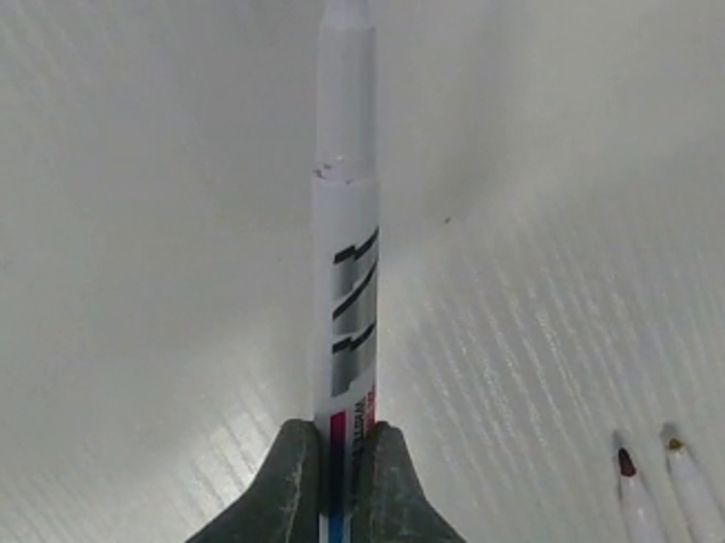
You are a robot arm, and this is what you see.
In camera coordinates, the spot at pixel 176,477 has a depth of 0.193 m.
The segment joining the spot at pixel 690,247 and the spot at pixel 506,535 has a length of 0.083 m.
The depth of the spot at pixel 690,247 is 0.204 m.
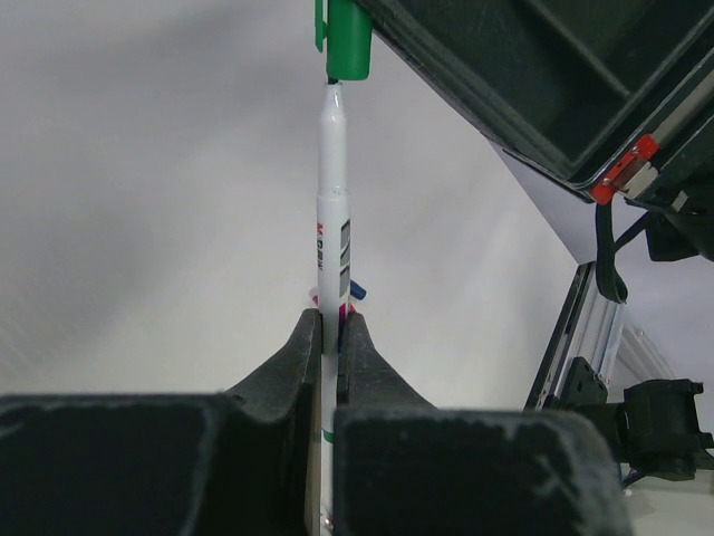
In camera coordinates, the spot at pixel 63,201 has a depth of 0.287 m.
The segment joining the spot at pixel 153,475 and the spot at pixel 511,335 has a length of 0.525 m.
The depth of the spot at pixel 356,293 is 0.394 m.
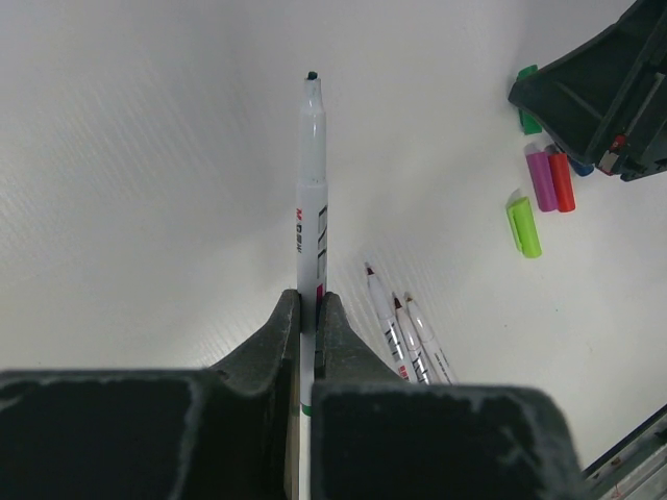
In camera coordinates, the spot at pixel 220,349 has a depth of 0.228 m.
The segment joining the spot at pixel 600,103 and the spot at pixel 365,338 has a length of 0.181 m.
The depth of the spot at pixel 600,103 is 0.207 m.
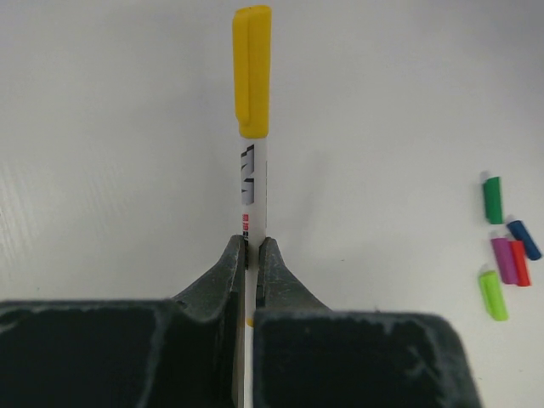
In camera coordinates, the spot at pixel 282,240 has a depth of 0.237 m.
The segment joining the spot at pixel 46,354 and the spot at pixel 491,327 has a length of 0.342 m.
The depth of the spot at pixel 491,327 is 0.284 m.
